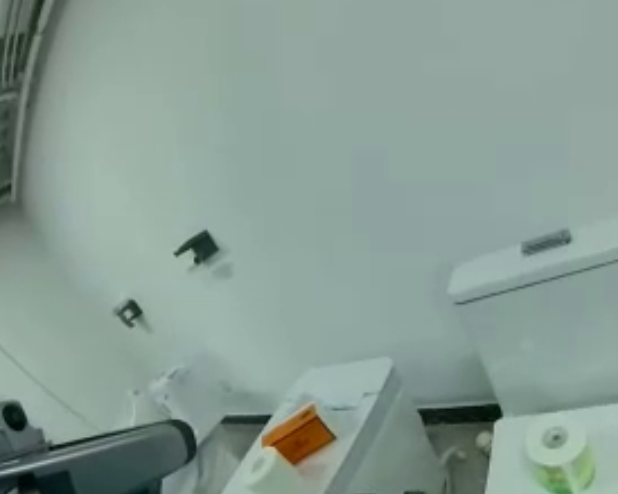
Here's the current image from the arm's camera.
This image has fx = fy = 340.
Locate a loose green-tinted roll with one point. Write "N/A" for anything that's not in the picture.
(x=560, y=459)
